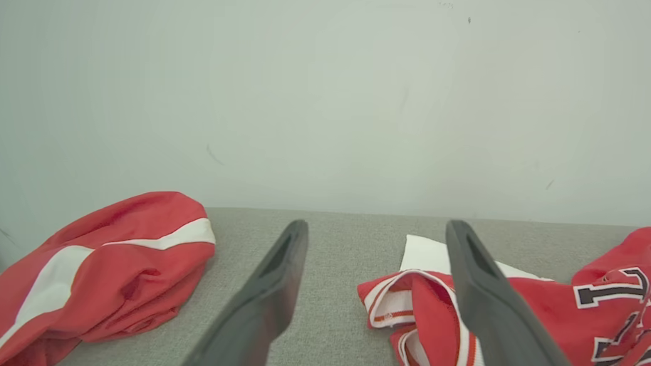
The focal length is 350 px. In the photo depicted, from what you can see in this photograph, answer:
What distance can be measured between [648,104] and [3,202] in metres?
1.088

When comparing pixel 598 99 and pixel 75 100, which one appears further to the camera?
pixel 75 100

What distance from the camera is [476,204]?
0.552 m

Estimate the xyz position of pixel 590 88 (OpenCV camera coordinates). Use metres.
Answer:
(0.390, -0.141, 0.463)

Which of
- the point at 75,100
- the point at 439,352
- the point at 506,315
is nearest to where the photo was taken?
the point at 506,315

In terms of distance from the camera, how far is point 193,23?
1.665 ft

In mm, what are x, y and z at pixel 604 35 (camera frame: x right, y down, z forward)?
(388, -209, 435)

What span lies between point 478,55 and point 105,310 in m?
0.502

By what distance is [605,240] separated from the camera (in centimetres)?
35.2

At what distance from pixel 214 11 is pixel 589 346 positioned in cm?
54.7

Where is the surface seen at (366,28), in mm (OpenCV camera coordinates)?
(56, -213, 478)

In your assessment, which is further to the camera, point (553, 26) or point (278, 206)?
point (278, 206)

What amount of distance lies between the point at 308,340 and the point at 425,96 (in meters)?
0.389

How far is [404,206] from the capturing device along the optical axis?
1.863 ft

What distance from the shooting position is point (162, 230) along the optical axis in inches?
12.99

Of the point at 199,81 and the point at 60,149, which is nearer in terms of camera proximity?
the point at 199,81

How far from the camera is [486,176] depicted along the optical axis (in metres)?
0.532

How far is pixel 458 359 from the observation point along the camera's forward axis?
6.20 inches

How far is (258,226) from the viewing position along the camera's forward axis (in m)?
0.393

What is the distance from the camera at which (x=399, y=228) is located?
380 millimetres

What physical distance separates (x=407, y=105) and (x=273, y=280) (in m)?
0.470

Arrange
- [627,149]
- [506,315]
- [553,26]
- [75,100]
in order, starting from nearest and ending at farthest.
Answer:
1. [506,315]
2. [553,26]
3. [627,149]
4. [75,100]

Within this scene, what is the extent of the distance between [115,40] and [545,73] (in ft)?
2.035
